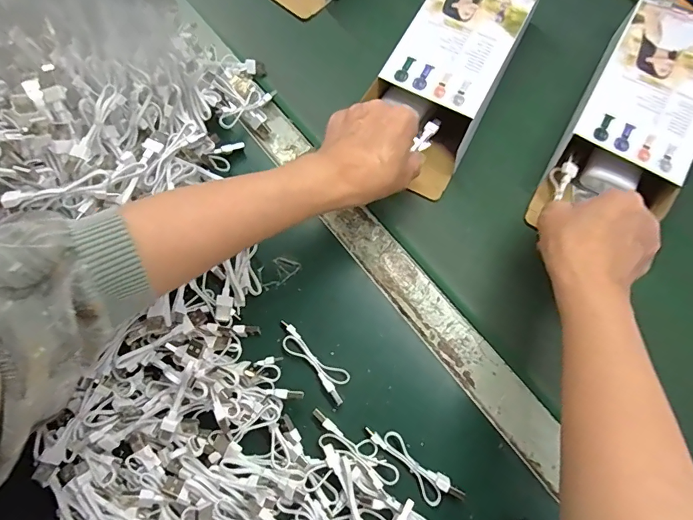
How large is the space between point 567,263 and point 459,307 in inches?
4.39

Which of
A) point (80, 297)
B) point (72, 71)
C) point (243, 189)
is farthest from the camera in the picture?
point (72, 71)

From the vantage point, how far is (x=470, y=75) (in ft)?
1.319

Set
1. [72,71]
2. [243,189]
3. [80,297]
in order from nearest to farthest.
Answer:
1. [80,297]
2. [243,189]
3. [72,71]

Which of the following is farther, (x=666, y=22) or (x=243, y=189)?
(x=666, y=22)

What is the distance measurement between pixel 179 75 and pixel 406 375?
313mm

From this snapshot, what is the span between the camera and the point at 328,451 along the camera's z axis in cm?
32.3

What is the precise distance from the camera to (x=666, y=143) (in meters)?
0.384

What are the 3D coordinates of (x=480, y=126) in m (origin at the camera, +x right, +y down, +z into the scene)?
(0.138, -0.138, 0.449)

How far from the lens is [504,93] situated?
0.462 metres

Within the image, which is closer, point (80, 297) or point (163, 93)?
point (80, 297)

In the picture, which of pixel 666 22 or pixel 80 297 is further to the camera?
pixel 666 22

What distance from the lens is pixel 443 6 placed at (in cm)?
42.5

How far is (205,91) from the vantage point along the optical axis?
402 millimetres

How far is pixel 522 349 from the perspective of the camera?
0.375 meters

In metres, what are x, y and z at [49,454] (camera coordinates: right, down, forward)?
(-0.219, 0.143, 0.297)

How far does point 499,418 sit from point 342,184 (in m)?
0.229

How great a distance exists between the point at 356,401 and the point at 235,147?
0.845ft

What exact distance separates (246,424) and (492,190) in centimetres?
31.1

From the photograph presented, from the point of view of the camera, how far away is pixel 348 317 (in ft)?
1.224

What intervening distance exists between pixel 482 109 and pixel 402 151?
124 millimetres

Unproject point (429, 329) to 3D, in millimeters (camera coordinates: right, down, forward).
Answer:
(72, 61, 377)

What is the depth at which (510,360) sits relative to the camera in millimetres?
371
